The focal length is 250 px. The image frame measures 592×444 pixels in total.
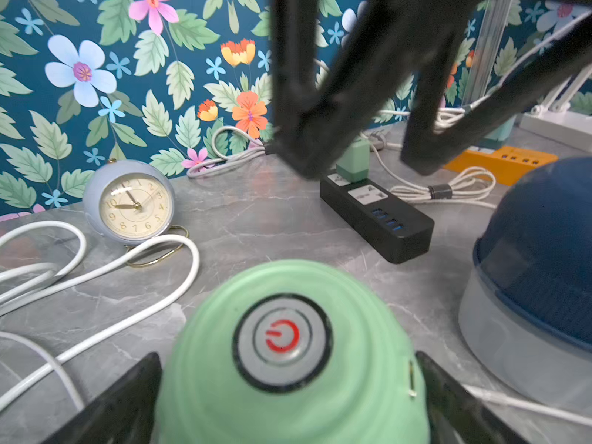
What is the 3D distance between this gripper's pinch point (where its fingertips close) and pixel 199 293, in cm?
17.1

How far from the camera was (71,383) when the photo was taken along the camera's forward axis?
0.584 ft

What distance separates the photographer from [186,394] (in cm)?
6.5

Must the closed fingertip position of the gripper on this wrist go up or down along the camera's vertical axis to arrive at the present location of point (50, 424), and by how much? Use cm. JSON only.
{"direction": "down", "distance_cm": 7.6}

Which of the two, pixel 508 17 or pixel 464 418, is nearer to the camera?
pixel 464 418

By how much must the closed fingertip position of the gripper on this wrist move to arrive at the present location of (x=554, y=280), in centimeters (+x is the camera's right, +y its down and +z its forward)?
(12.0, -2.6, 2.1)

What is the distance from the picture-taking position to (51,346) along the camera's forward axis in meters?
0.208

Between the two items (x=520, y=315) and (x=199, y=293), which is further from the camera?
(x=199, y=293)

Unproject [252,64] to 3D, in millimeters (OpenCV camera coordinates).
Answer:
(-82, -273, 461)

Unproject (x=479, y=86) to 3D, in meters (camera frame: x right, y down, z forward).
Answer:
(0.467, -0.323, 0.647)

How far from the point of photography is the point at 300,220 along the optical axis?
322 mm

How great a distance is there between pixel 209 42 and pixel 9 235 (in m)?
0.377

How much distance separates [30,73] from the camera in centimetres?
36.0

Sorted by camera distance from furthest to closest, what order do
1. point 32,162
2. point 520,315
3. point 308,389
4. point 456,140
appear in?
point 32,162
point 520,315
point 456,140
point 308,389

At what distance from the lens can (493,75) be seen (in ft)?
2.083

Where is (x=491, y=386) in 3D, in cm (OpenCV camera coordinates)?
(12.2, 9.6, 15.7)

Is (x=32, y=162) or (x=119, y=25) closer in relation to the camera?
(x=119, y=25)

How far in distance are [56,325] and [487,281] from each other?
34.6 centimetres

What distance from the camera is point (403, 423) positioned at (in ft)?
0.212

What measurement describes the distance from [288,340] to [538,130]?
0.622 m

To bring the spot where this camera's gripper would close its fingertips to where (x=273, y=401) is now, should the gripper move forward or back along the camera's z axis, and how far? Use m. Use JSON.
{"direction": "back", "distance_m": 0.032}

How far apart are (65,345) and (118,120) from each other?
36.0 centimetres

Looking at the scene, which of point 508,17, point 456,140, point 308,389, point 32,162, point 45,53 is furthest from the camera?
point 508,17

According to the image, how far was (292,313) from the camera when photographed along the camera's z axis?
0.258ft

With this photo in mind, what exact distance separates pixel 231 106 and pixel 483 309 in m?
0.480

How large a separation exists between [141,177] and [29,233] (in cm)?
26.2

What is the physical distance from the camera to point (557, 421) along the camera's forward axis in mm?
141
